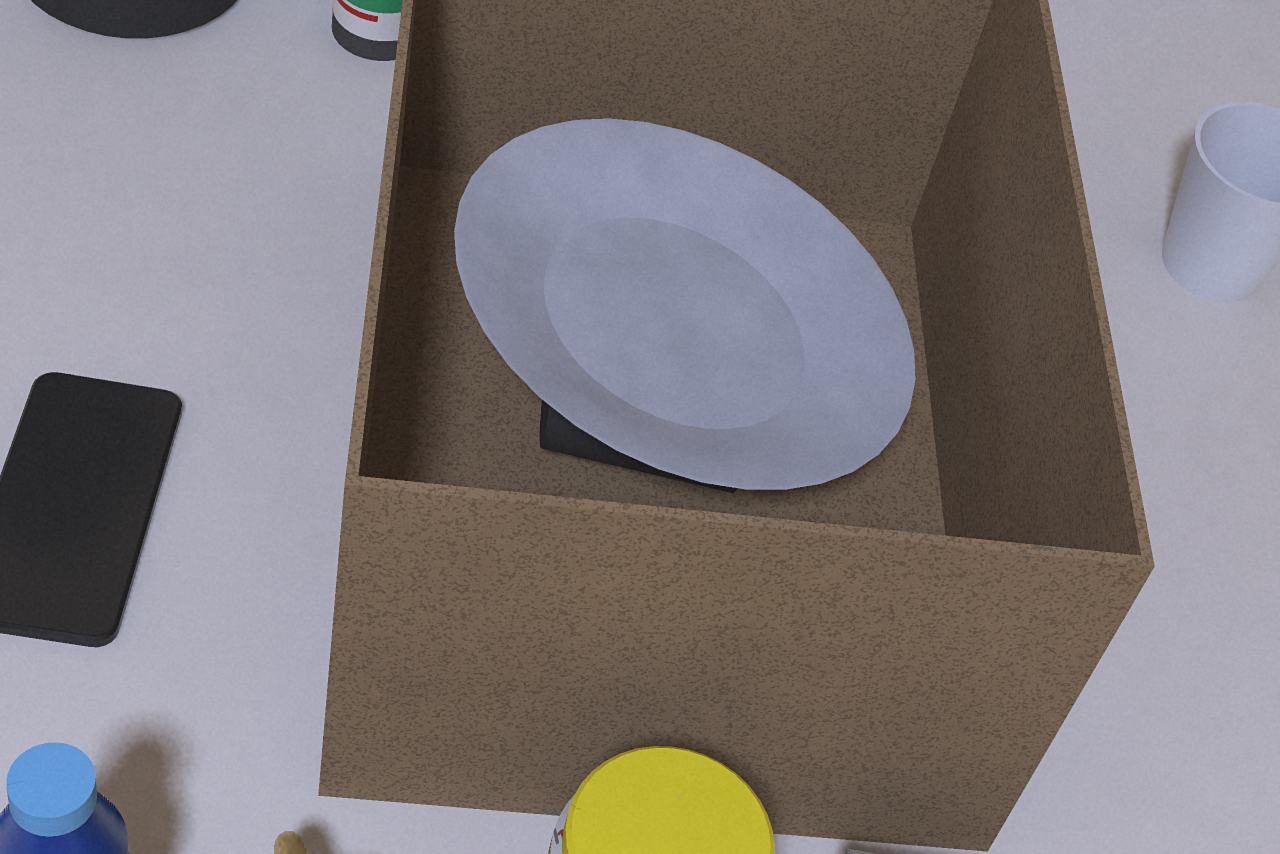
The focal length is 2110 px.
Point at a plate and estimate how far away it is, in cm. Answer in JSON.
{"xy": [684, 304], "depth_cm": 100.7}
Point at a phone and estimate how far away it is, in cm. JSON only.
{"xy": [80, 504], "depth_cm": 98.4}
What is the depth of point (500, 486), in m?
1.037
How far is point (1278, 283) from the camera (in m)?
1.227
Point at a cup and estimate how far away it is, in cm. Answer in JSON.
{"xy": [1221, 217], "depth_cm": 115.6}
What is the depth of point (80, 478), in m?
0.994
